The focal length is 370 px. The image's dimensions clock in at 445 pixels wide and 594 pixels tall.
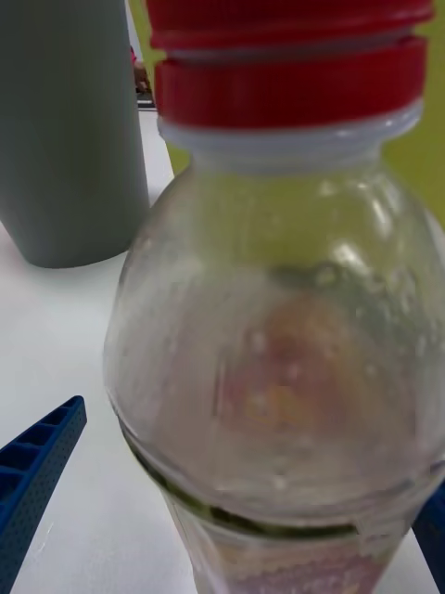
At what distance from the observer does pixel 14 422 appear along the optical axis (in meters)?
0.232

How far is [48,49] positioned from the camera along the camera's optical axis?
0.855ft

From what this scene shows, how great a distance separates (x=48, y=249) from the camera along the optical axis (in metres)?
0.366

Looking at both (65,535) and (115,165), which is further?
(115,165)

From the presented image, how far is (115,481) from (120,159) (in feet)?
0.921

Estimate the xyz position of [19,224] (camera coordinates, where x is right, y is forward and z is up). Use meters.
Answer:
(-0.194, 0.352, 0.074)

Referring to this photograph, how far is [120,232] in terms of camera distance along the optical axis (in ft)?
1.257

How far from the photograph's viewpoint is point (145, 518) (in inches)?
7.12

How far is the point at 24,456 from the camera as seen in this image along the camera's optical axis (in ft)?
0.355

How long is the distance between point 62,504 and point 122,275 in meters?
0.203

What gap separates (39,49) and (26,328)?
0.699ft

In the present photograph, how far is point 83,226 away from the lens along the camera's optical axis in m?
0.356

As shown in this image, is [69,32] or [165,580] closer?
[165,580]

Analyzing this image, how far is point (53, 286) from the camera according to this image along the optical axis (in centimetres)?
35.8

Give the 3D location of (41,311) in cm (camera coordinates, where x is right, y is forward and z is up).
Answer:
(-16.0, 32.8, -1.0)

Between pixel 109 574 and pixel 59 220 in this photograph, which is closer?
pixel 109 574

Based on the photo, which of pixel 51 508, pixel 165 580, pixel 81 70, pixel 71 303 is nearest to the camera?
pixel 165 580

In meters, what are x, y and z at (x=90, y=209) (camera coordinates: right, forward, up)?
(-0.123, 0.349, 0.087)

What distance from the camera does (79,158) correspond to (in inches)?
12.47

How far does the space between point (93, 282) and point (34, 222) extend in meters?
0.078

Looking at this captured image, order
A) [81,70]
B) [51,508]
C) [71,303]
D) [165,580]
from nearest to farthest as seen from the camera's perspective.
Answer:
[165,580]
[51,508]
[81,70]
[71,303]

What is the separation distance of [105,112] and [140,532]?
314mm

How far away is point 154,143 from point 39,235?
1.459 ft
